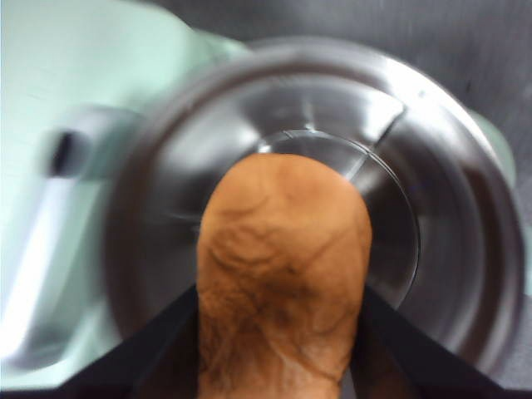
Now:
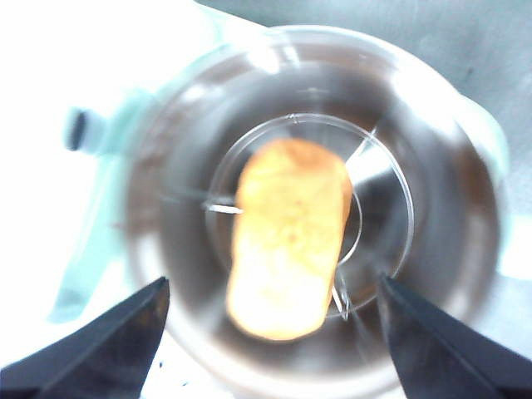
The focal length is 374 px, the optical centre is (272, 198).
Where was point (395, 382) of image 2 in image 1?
out of view
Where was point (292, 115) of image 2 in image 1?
[284, 131]
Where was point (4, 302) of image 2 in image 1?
out of view
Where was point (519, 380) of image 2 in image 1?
on the gripper
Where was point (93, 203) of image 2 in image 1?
[78, 230]
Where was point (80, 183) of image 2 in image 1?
[62, 209]
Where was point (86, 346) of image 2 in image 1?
on the gripper
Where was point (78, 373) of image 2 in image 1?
on the gripper
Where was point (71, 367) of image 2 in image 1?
on the gripper
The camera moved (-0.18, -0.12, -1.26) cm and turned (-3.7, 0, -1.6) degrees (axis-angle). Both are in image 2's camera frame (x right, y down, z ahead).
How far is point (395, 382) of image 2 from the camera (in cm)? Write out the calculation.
Same point in image 1: out of view, so can't triangulate
Estimated depth ≈ 16.1 cm
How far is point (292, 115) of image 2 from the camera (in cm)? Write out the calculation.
Same point in image 1: (284, 131)
Lens distortion: small
Corrected for the turn = (284, 131) rotated by (3.7, 0, 1.6) degrees = (286, 106)
Disparity in y = 106 - 115 = -9 px, too small to triangulate
Estimated depth ≈ 21.4 cm
